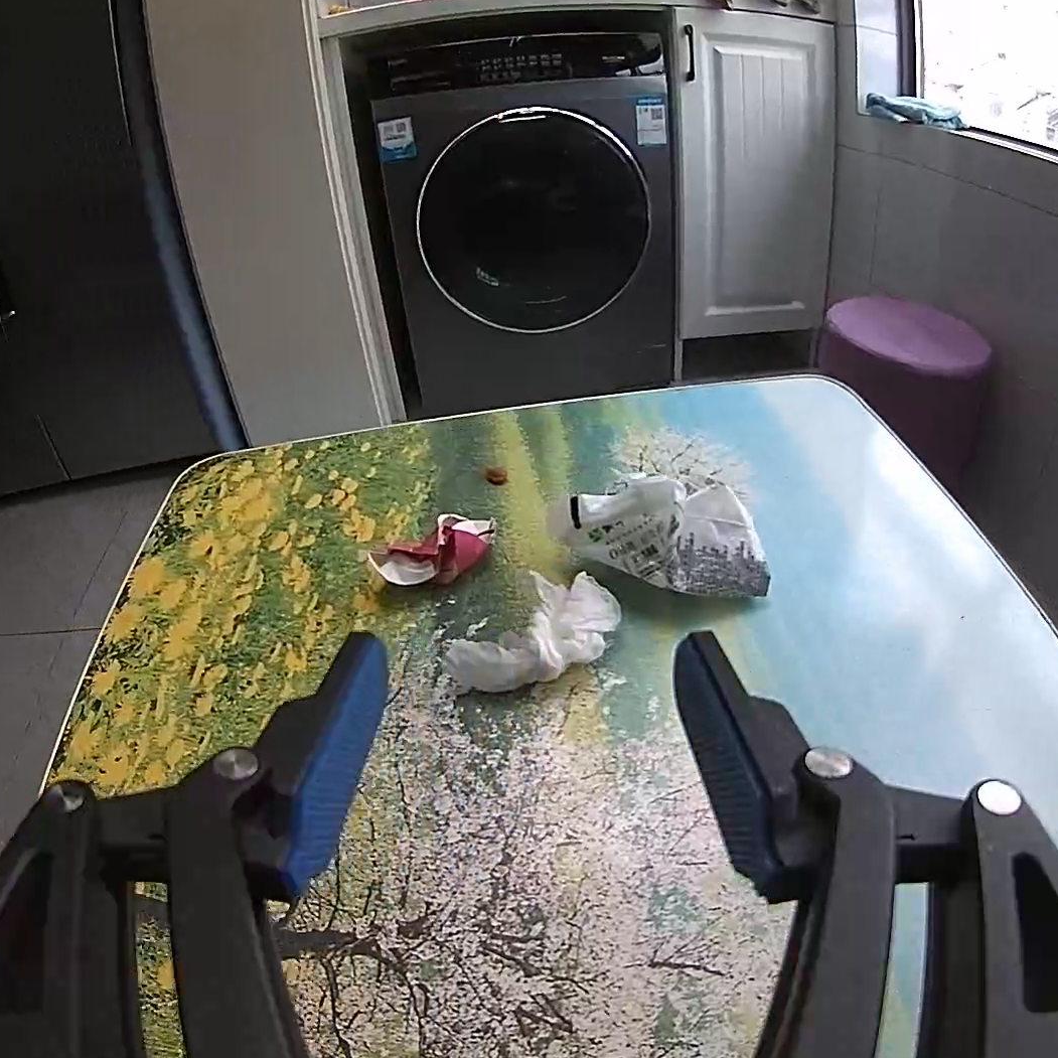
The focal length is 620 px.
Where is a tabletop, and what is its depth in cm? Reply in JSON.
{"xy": [894, 609], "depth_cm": 29.7}
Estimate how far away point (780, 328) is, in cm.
145.1
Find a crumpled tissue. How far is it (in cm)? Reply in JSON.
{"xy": [537, 646], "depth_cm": 27.9}
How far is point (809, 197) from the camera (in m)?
1.25
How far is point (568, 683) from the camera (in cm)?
28.9
